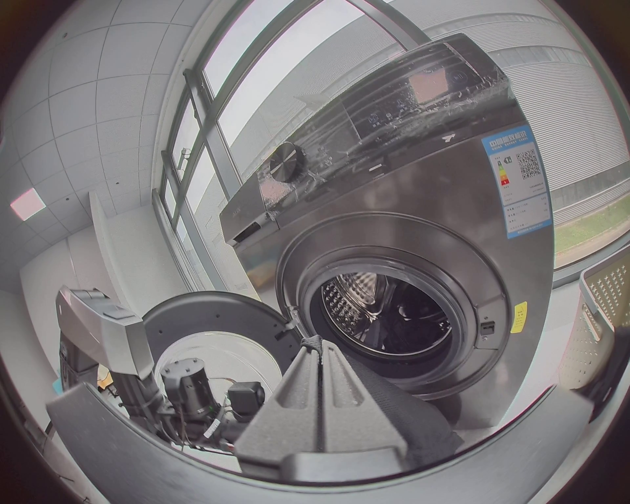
[request] Quick one: pixel column 203, row 118 or pixel column 175, row 249, which is farther out from the camera?
[A] pixel column 175, row 249 [B] pixel column 203, row 118
[reply] A
[request] Quick one: pixel column 245, row 257 or pixel column 406, row 230, which is farther out from the camera?
[A] pixel column 406, row 230 [B] pixel column 245, row 257
[reply] B
[request] Quick one: pixel column 295, row 192 or pixel column 403, row 209, which is farther out from the camera?
[A] pixel column 403, row 209 [B] pixel column 295, row 192
[reply] B
[request] How far would I have to move to get from pixel column 406, row 230 to pixel column 256, row 148 in a straight line?
[A] 2.23 m [B] 6.67 m [C] 1.29 m [D] 3.85 m
[reply] C
